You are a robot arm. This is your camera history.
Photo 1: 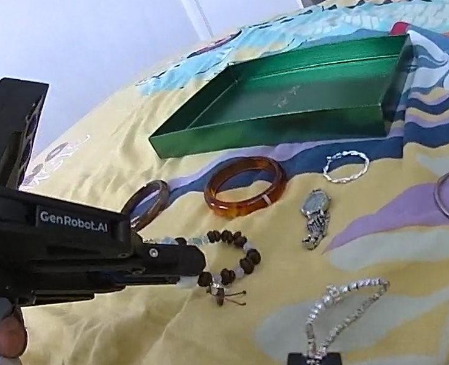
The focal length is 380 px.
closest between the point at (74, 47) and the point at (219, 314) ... the point at (219, 314)
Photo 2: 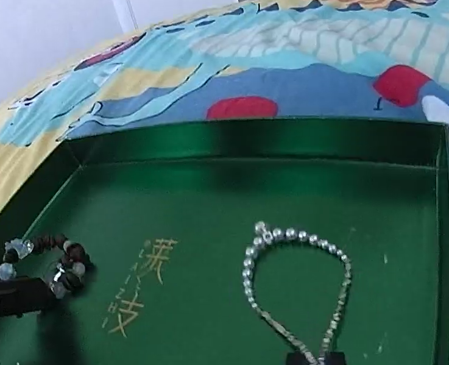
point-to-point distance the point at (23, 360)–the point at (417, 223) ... 23.4 centimetres
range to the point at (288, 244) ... 18.2 centimetres
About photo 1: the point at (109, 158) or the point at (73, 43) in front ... the point at (109, 158)
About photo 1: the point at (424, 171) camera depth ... 24.4 centimetres
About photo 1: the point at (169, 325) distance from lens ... 24.4 centimetres
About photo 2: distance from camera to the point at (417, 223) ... 16.8 centimetres
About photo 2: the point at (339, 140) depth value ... 21.3 centimetres
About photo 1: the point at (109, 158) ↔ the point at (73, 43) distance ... 180.9 centimetres
